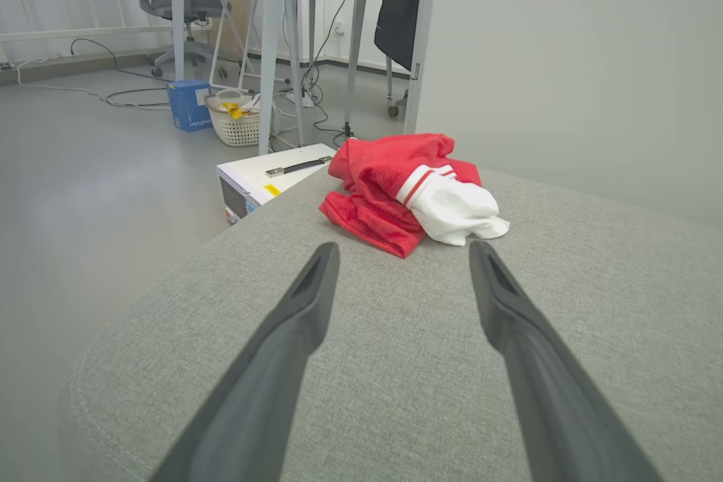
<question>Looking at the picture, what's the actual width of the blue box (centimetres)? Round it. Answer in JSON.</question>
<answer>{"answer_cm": 13}</answer>
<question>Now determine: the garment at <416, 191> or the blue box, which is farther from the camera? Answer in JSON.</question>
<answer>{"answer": "blue box"}</answer>
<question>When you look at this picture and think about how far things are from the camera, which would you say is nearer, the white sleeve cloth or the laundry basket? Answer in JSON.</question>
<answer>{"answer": "white sleeve cloth"}</answer>
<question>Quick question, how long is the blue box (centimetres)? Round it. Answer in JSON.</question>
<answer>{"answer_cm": 18}</answer>
